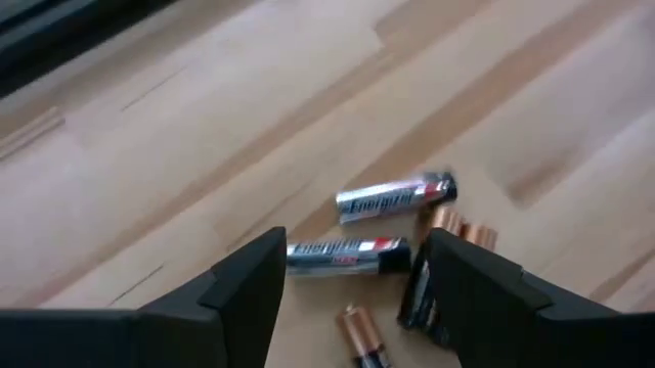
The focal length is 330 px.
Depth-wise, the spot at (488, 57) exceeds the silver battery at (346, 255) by 1.4 inches.
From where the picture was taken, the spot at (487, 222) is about 5.6 inches away.
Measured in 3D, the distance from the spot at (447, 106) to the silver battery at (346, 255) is 3.3 inches.
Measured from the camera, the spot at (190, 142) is 5.8 inches away.
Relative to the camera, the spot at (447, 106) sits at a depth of 6.1 inches.
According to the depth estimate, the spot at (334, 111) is 6.0 inches from the camera.
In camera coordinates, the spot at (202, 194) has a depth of 5.6 inches.
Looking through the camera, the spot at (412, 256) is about 5.4 inches away.
